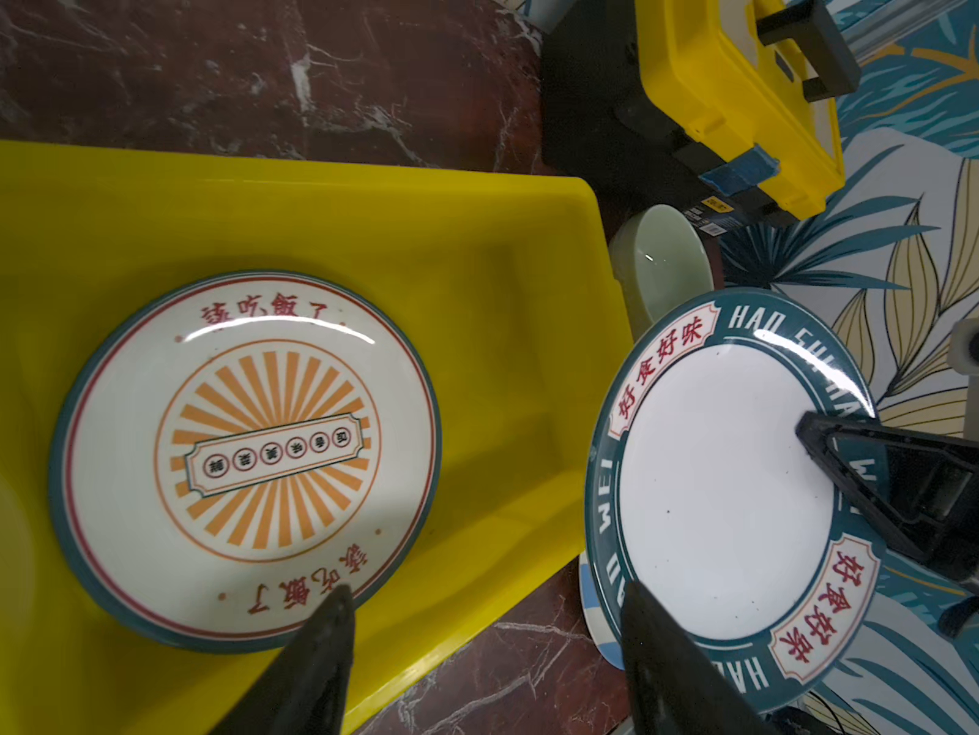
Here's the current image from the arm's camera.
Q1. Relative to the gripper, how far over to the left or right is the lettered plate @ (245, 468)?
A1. left: 13.5 centimetres

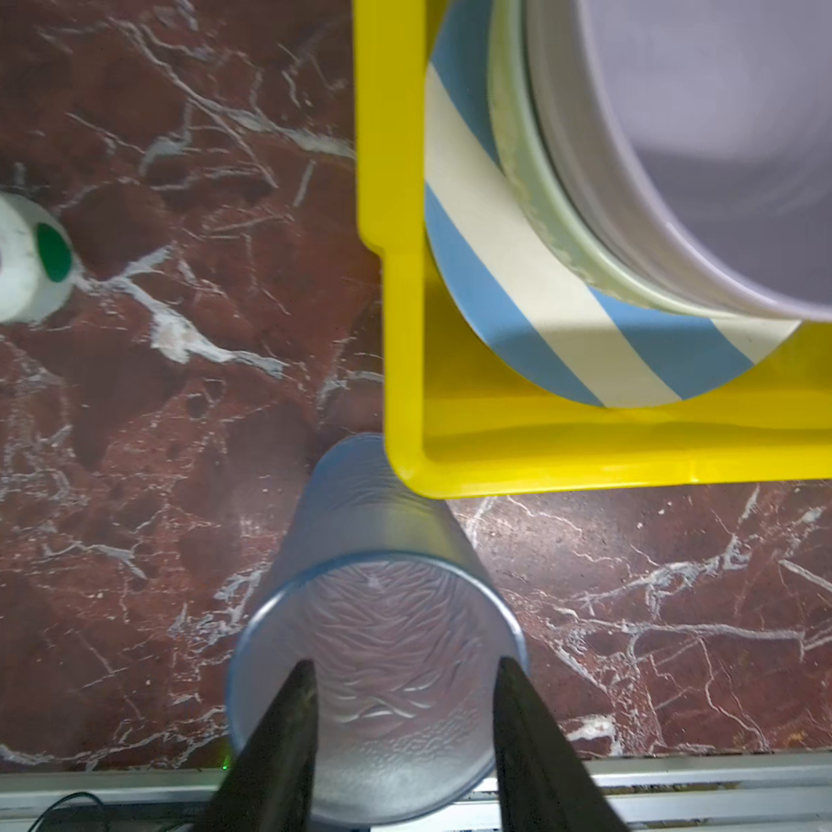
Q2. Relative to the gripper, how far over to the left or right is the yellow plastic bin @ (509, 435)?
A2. right: 4.3 centimetres

